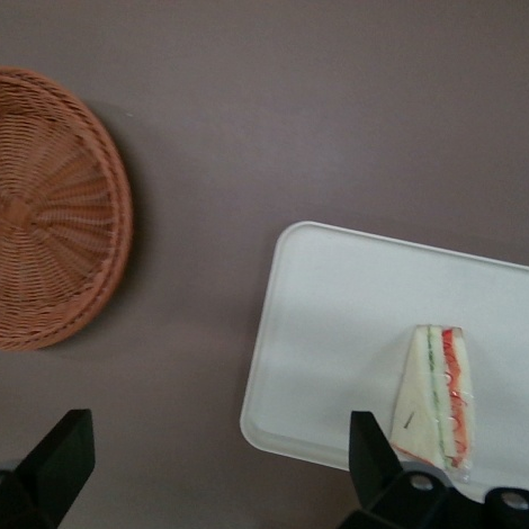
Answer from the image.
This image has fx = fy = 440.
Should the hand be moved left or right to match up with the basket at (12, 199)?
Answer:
Left, I think.
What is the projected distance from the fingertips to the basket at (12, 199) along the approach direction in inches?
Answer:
Approx. 13.6 inches.
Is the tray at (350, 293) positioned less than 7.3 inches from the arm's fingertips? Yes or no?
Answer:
No.
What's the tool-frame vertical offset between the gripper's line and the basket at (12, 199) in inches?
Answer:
Target offset 3.2 inches up.
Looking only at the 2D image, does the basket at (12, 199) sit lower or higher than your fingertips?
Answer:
In the 2D image, the basket at (12, 199) appears higher than the fingertips.
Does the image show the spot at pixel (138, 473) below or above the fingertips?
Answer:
The spot at pixel (138, 473) appears below the fingertips in the image.
